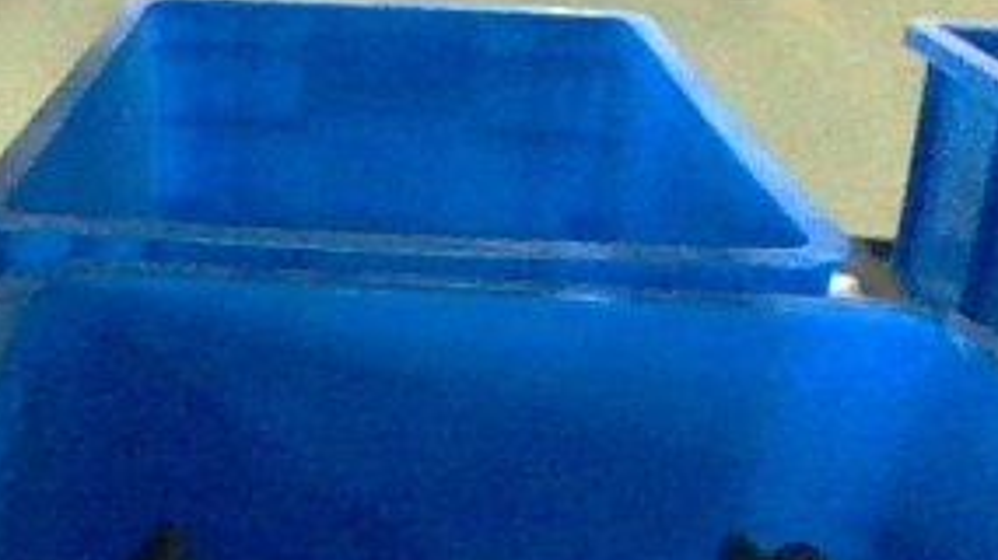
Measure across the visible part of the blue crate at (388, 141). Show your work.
Physical span ≈ 31.8 cm
Edges: (24, 132), (766, 151)
Apparent span = √((766 - 24)² + (151 - 132)²) = 742 px
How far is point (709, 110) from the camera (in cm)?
66.9
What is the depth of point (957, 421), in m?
0.44
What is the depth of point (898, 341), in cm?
46.2
